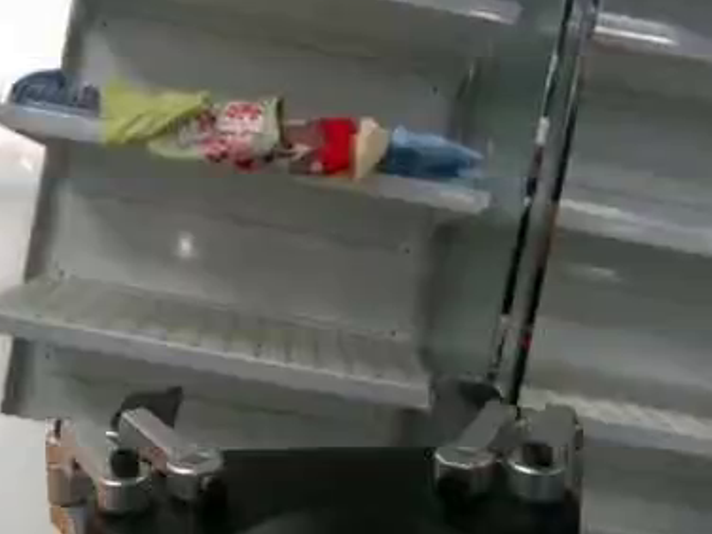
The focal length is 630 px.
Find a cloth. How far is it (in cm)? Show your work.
Position in the image: (142, 112)
Endpoints: (103, 112), (201, 112)
Size in the image = 201 − 103 = 98 px
Real size ≈ 17.1 cm
Depth = focal length × real size / size in the image = 630 × 17.1 / 98 = 109.9 cm
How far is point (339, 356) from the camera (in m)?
1.242
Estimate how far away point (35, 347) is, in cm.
144.6
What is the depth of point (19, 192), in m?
1.316
